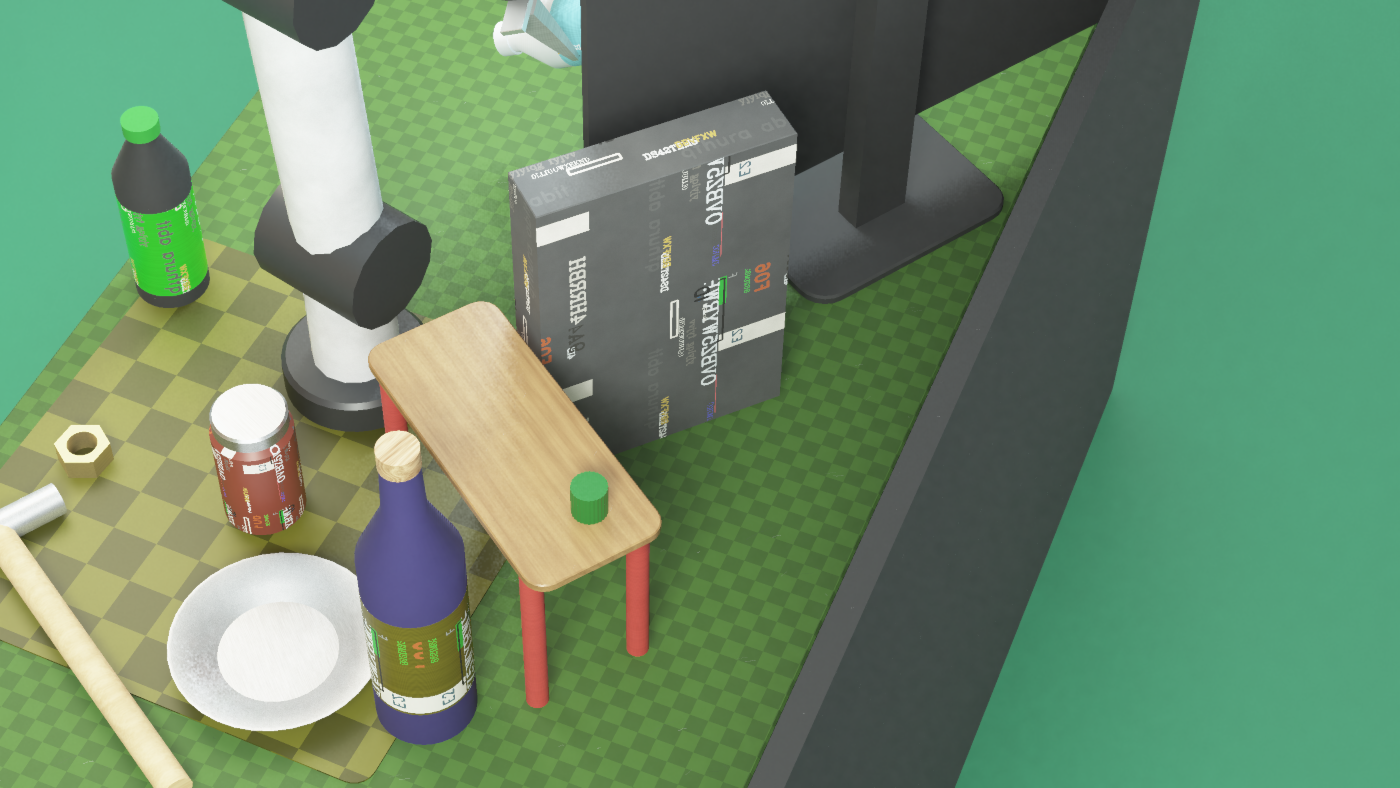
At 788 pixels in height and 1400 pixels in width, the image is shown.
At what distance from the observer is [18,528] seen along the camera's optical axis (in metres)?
1.942

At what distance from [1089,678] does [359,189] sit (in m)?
1.103

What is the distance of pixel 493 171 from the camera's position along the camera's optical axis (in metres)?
2.233

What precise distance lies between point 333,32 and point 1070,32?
2.592 ft

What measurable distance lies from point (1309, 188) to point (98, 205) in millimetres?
1488

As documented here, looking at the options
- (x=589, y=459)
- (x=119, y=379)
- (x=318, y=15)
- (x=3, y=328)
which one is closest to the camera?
(x=318, y=15)

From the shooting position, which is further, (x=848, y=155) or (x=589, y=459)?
(x=848, y=155)

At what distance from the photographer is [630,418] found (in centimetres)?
199.8

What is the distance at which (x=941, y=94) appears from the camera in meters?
2.177

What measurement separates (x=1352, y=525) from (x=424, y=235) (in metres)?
1.268

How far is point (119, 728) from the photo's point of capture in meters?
1.823

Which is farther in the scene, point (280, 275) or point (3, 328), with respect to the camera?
point (3, 328)

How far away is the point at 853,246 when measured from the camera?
216.8 cm

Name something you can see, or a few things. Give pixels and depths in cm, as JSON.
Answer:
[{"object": "jar", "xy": [257, 459], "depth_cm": 188.8}]

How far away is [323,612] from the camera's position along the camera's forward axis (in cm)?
191.3

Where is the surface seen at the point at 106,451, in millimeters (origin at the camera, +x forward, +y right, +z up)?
(1996, -474, -46)

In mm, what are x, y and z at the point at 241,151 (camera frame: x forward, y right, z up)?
(2243, -412, 218)

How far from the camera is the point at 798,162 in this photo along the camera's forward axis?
211.2cm
